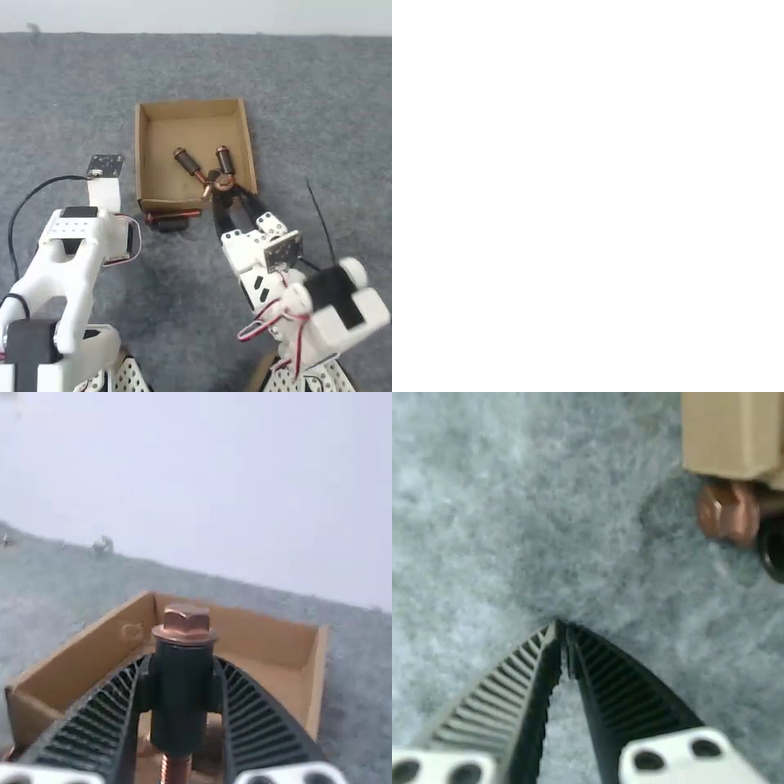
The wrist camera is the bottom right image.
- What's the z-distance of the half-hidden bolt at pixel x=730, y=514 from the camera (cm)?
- 8.5 cm.
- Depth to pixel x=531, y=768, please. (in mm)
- 82 mm.
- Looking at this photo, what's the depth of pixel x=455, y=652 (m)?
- 0.111 m.
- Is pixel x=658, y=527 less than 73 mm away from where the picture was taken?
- No.
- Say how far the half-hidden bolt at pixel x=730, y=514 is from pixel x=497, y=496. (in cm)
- 5.8 cm.
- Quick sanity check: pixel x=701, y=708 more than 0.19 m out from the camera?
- No.
